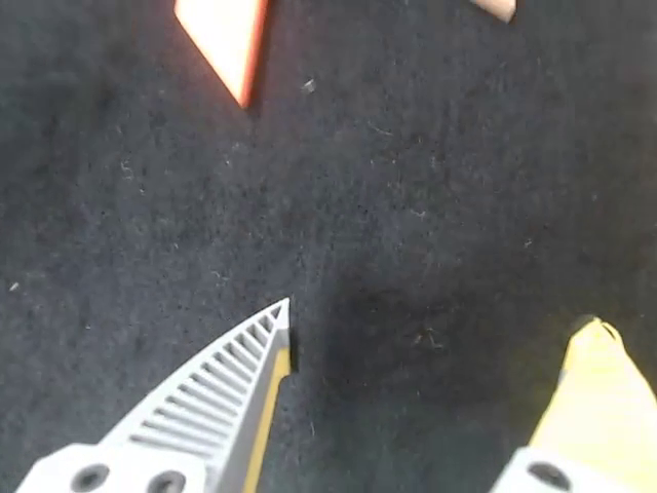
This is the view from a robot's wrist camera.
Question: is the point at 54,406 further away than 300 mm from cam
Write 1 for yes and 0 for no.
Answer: 0

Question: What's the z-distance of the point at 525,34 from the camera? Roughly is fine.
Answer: About 145 mm.

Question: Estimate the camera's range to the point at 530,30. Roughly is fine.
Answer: About 145 mm.

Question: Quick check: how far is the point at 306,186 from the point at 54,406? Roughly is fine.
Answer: About 106 mm.

